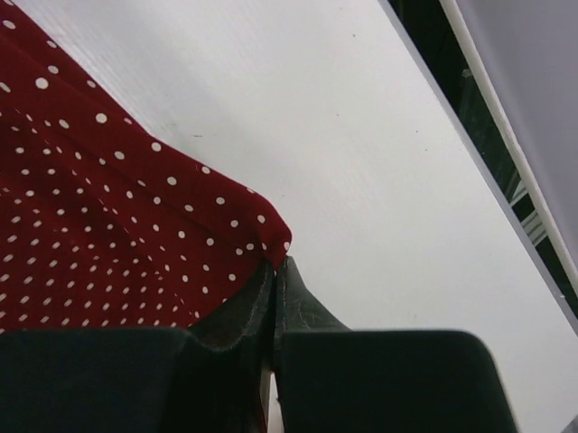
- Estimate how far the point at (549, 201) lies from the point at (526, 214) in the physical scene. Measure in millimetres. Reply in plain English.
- Roughly 24 millimeters.
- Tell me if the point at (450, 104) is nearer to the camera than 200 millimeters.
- no
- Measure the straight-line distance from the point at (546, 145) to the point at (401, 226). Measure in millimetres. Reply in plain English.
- They're about 156 millimeters apart.
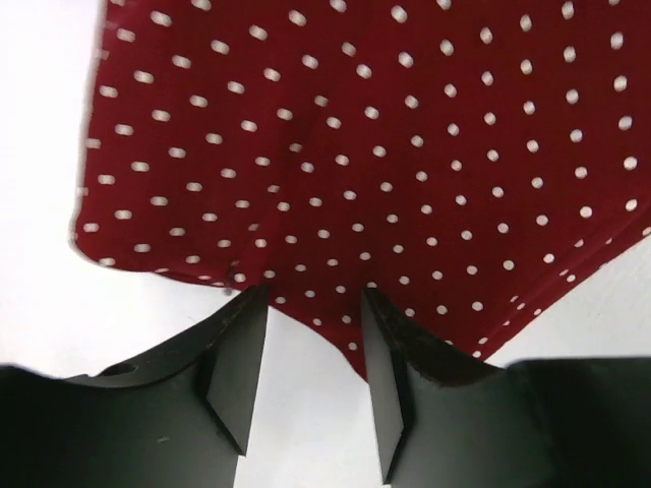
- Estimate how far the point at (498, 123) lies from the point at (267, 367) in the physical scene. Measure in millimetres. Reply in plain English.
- Roughly 152 millimeters.
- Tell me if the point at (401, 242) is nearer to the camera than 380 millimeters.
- yes
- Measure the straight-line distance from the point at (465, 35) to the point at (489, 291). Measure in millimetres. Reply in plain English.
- They're about 93 millimeters apart.
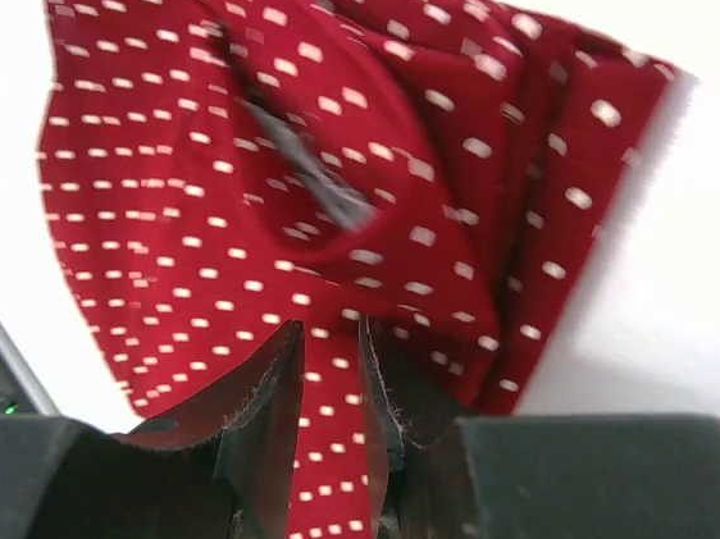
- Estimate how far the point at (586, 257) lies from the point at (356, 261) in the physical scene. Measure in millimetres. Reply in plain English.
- Roughly 55 millimeters.
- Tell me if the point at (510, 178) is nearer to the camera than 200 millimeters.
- yes
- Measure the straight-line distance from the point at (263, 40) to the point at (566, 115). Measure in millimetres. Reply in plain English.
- They're about 84 millimeters apart.
